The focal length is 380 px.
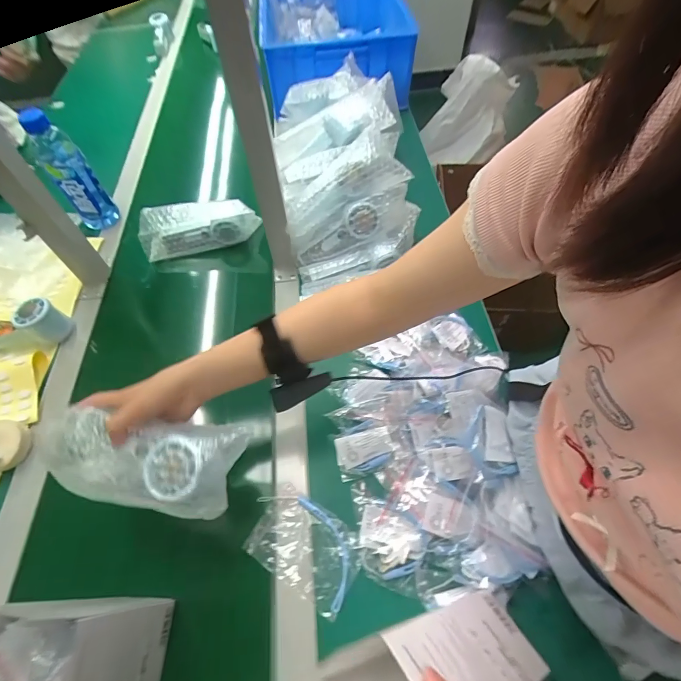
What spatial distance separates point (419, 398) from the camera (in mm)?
506

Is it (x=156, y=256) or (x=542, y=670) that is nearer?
(x=542, y=670)

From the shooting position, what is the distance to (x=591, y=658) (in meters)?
0.39

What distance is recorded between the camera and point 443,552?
42.5cm

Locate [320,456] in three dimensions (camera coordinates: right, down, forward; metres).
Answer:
(-0.027, 0.151, 0.497)

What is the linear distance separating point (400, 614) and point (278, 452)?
0.28 m

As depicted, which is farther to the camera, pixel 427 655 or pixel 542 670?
pixel 542 670

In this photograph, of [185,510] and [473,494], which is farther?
[473,494]

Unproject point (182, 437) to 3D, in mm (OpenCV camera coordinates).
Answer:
(-151, 93, 360)

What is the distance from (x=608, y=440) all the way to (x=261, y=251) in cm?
71.2

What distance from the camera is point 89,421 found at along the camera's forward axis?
385 millimetres

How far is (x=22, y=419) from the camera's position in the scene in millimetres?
528

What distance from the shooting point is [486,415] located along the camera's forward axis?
48.7 centimetres

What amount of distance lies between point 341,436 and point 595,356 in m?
0.34

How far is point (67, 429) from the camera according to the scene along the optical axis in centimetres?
53.8

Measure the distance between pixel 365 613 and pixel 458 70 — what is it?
5.434 feet

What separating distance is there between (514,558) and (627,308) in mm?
344

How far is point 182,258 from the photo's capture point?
27.77 inches

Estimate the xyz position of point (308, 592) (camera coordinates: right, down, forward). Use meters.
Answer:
(-0.036, 0.278, 0.420)

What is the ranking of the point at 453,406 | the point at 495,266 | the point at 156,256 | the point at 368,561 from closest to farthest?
the point at 495,266
the point at 368,561
the point at 453,406
the point at 156,256

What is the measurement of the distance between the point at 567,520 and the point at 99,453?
429 millimetres

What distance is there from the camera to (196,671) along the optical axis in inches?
15.87

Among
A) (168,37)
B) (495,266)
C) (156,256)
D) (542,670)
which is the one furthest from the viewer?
(168,37)
